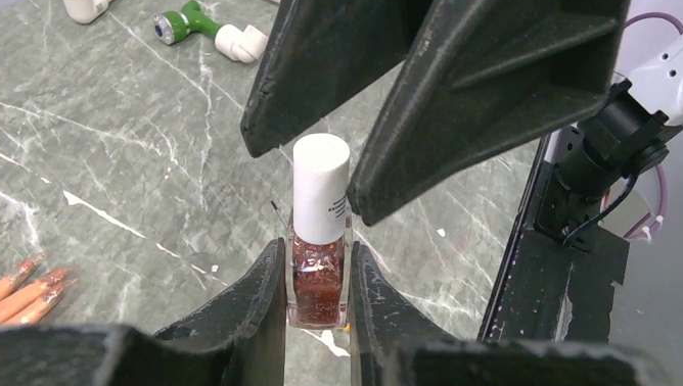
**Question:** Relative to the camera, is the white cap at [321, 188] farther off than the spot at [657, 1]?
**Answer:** No

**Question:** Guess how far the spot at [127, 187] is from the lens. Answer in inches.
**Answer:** Approx. 18.1 inches

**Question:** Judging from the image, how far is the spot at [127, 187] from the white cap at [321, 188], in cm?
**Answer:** Approx. 40.5 centimetres

